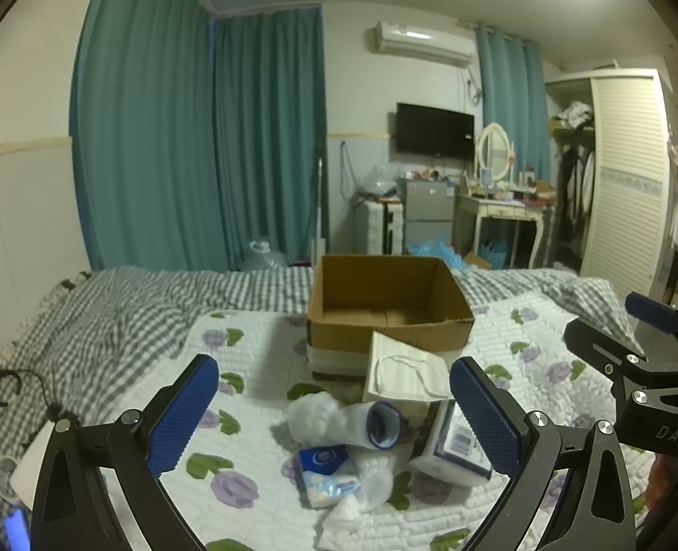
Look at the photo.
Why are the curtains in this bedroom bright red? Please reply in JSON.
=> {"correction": "The curtains are not red; they are teal."}
From where this photo was taken, how far away is the grey checked blanket @ (x=122, y=319)? Report lengths in mm. Just the number.
=> 374
Is the separation between the blue tissue pack @ (x=326, y=473) and the camera under 100 mm?
=> no
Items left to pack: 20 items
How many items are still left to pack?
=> 20 items
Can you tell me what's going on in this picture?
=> Black gripper jaws with blue pads are held over a bed where an open cardboard box and several small packaged items lie on a floral quilt, with a bedroom in the background.
From the camera, how far is pixel (x=146, y=360)? Report lengths in mm. Just the number.
=> 294
